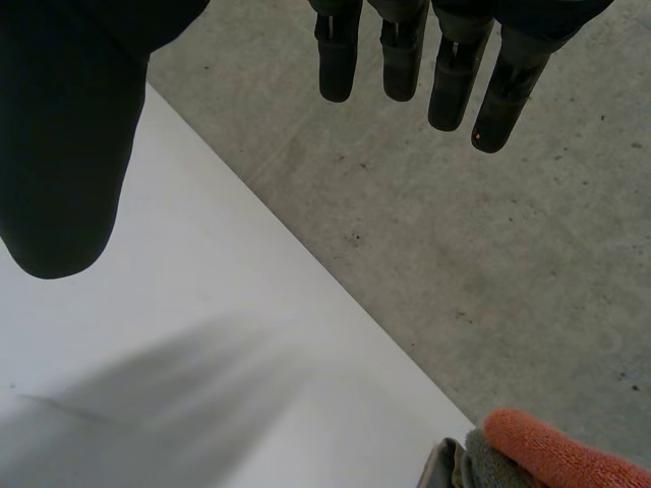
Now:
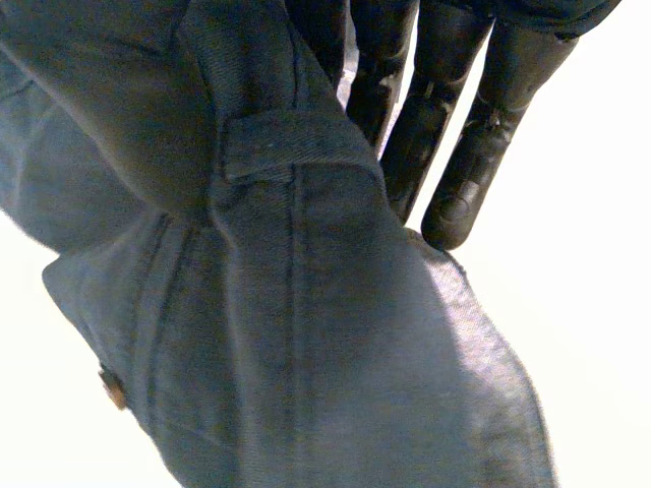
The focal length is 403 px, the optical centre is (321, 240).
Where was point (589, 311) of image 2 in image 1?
[558, 153]
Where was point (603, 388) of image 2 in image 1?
[565, 219]
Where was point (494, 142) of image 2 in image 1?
moved
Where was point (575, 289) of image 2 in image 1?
[546, 134]
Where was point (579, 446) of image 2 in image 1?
[542, 268]
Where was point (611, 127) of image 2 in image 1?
out of view
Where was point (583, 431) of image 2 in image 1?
[546, 256]
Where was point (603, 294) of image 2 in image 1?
[571, 137]
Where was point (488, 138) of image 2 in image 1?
moved
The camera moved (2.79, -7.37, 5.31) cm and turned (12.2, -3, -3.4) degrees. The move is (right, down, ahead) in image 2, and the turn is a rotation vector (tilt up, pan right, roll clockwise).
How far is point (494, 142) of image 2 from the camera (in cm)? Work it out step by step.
In image 1: it moved, so can't triangulate
Depth by eye ≈ 12.3 cm
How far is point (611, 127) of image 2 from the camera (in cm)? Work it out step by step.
In image 1: out of view, so can't triangulate
Depth by eye ≈ 54.1 cm
